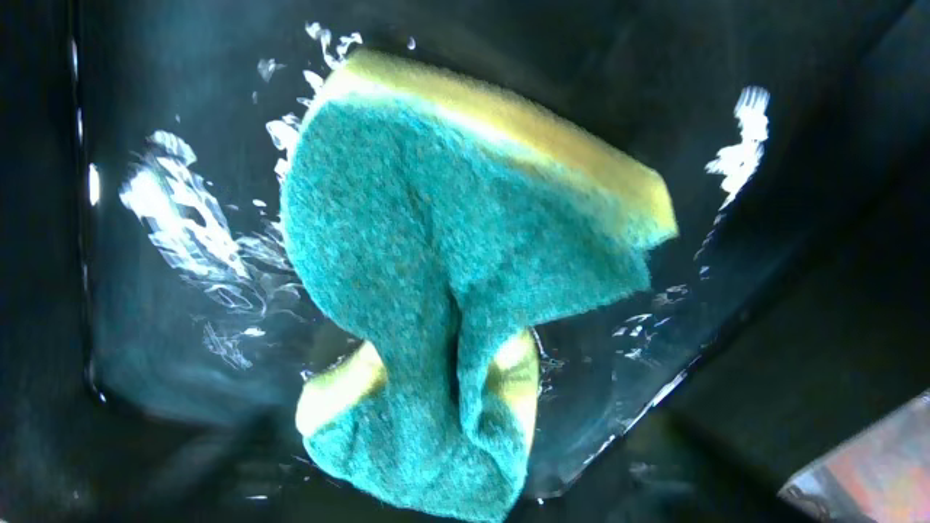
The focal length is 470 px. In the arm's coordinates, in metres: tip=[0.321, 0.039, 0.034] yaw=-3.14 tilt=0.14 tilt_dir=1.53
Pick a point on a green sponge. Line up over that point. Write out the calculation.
Green sponge: at (475, 223)
Spot straight below the gripper: (462, 386)
Gap right in the image ≈ 0.002 m
Gap up in the image ≈ 0.043 m
Image right, in the arm's axes = (cos(yaw), sin(yaw)) = (cos(-3.14), sin(-3.14)) = (-1.000, -0.002)
Image up, in the arm's axes = (-sin(yaw), cos(yaw)) = (0.002, -1.000)
Move = gap right * image right + gap up * image up = 0.002 * (-1.000, -0.002) + 0.043 * (0.002, -1.000) = (-0.002, -0.043) m
Goal = tip + move = (0.321, 0.039) + (-0.002, -0.043) = (0.319, -0.004) m
Length of the move = sqrt((-0.002)^2 + (-0.043)^2) = 0.043 m
Lined up already (within 0.02 m)? 0.043 >= 0.02, so no
